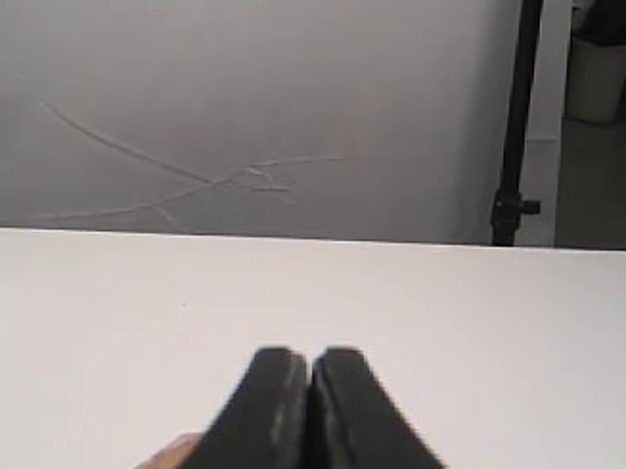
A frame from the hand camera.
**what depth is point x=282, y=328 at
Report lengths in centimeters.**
59.7

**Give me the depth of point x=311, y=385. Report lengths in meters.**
0.106

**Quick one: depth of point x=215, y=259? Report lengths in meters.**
0.689

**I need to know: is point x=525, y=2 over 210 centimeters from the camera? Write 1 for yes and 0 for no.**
0

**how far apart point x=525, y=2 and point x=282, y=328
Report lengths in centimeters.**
44.9

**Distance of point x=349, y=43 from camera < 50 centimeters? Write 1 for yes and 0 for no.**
0

